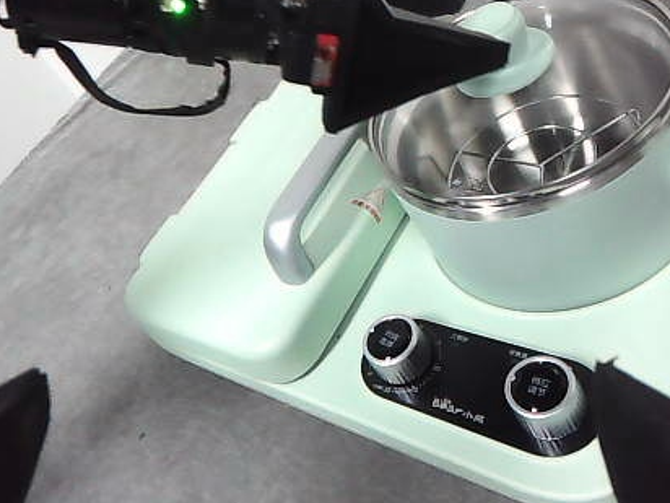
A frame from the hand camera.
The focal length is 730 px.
If the knob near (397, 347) and the chrome handle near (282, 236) traded places in a tray, with the chrome handle moving to where the knob is, which way in the image would the chrome handle move, right or left? right
Horizontally speaking, is the chrome handle between the knob and the left edge of the image? yes
Suppose a haze effect is added that grows stronger toward the bottom of the picture; which of the knob or the chrome handle looks hazier? the knob
If a banner gradually covered the image from the top down, which of the chrome handle or the knob would be hidden first? the chrome handle
